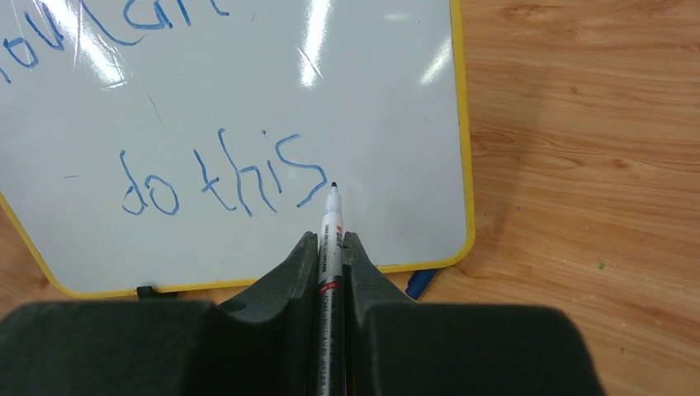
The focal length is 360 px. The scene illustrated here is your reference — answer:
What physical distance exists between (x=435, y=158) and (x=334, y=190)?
6.8cm

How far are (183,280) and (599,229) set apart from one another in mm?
318

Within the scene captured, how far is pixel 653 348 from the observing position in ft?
0.71

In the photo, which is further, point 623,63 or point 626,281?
point 623,63

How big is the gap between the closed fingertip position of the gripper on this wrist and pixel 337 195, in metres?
0.04

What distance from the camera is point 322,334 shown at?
3.71 inches

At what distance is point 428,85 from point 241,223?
156 mm

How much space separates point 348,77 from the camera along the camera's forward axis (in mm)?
202

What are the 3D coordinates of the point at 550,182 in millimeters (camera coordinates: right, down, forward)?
(163, -11, 282)

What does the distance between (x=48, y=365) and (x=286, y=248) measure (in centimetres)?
22.8

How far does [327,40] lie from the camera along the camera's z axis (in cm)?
19.5

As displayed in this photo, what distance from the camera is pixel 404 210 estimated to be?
0.765ft

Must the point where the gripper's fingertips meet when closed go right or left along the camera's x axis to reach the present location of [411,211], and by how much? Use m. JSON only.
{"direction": "right", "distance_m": 0.048}

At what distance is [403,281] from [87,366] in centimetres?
25.6

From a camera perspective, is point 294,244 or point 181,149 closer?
point 181,149

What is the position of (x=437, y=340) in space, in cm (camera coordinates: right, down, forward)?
(0.8, 1.3, 3.3)

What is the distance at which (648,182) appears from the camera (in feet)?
0.86

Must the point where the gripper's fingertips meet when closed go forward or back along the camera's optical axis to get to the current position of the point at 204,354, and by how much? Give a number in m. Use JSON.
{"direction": "back", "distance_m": 0.111}

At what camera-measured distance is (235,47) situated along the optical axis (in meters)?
0.20

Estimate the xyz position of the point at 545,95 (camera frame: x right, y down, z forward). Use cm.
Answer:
(18.2, -9.3, 32.3)

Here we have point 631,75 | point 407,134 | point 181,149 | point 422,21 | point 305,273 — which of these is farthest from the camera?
point 631,75

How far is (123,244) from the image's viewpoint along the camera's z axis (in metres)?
0.27

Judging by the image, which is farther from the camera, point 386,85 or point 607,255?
point 607,255

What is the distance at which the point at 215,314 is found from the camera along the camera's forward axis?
40 mm

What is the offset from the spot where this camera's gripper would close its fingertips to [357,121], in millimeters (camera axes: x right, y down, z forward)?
(12, -64, 63)

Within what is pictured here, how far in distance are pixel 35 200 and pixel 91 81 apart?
11.3 cm

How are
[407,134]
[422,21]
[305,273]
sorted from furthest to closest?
[407,134], [422,21], [305,273]
